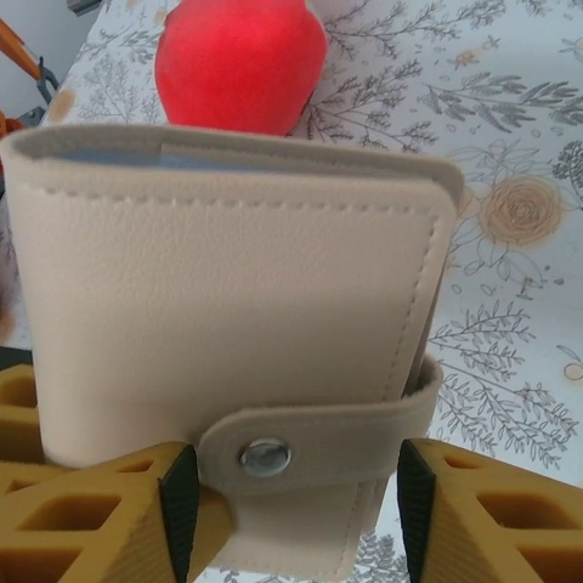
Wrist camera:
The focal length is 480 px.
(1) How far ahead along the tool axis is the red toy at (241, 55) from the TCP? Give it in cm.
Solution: Depth-wise, along the approach, the red toy at (241, 55) lies in front of the fingers by 22.3 cm.
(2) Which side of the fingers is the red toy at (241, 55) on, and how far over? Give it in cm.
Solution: Laterally, the red toy at (241, 55) lies away from the gripper tips by 3.0 cm to the left.
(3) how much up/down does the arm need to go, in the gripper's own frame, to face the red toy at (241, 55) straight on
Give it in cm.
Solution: In the eye-in-hand camera, the up/down gap between the gripper's aim and the red toy at (241, 55) is 7.2 cm up.
